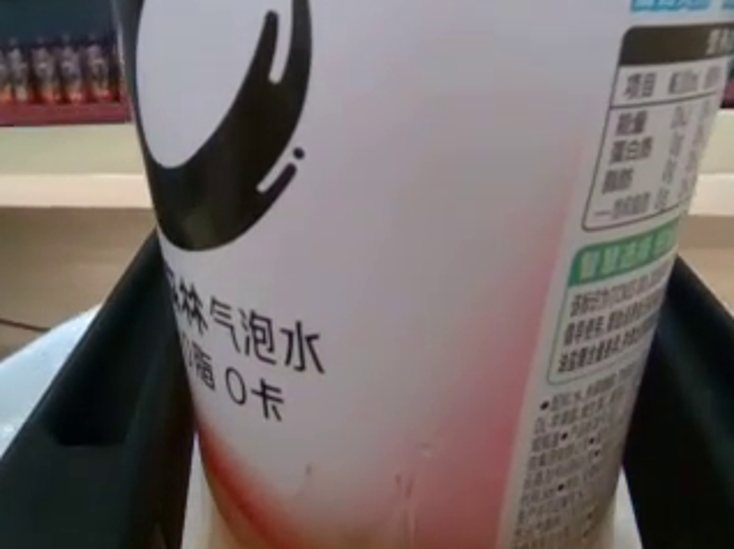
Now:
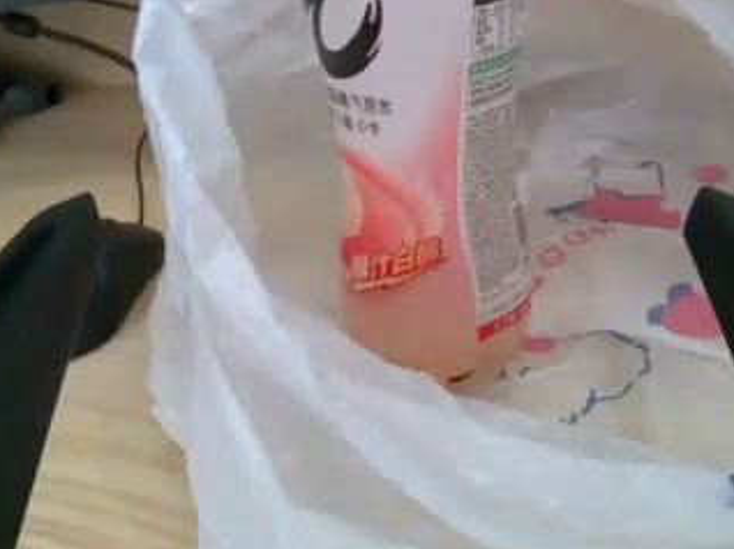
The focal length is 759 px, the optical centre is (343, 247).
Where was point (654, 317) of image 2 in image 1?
out of view
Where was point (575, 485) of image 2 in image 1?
out of view
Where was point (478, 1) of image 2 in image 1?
moved
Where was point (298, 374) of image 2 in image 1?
out of view
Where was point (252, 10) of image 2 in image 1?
hidden
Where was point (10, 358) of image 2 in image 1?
on the gripper
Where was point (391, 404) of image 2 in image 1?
out of view
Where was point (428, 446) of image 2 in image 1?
out of view
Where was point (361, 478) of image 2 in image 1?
out of view
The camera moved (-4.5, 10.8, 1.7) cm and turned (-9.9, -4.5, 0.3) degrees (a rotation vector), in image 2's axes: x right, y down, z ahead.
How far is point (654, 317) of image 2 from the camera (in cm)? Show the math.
Match in image 1: out of view, so can't triangulate
Depth by eye ≈ 28.7 cm
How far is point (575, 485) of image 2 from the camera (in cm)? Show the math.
Match in image 1: out of view, so can't triangulate
Depth by eye ≈ 19.5 cm
